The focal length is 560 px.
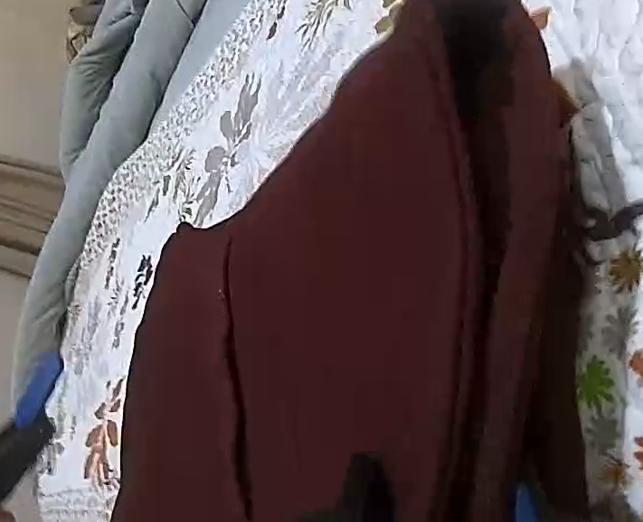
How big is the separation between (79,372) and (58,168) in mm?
1190

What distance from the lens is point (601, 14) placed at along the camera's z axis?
0.527 ft

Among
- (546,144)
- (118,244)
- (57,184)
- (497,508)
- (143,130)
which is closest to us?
(497,508)

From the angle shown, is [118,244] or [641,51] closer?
[641,51]

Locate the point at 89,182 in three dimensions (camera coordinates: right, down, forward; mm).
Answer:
(-519, -183, 1151)

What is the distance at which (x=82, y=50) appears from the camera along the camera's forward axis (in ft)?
4.325

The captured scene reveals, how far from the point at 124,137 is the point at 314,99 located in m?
0.905

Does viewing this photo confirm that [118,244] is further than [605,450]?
Yes

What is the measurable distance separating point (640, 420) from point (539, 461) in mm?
29

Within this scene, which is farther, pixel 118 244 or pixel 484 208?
pixel 118 244

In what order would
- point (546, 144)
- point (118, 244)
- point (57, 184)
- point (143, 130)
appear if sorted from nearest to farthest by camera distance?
1. point (546, 144)
2. point (118, 244)
3. point (143, 130)
4. point (57, 184)

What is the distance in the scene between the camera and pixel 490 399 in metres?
0.115

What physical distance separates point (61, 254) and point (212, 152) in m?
0.749

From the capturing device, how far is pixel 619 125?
14.2 centimetres

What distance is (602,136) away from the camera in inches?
5.79

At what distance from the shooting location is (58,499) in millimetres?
913

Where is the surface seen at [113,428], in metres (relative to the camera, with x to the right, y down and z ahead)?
(-0.271, 0.198, 0.644)

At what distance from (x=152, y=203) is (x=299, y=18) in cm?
48.2

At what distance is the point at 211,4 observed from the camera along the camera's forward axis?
1086mm

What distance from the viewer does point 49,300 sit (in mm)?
1173

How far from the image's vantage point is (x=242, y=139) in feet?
1.568

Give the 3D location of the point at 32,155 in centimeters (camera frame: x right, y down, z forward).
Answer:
(-112.8, -43.0, 190.6)

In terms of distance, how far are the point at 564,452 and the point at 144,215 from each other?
0.844m
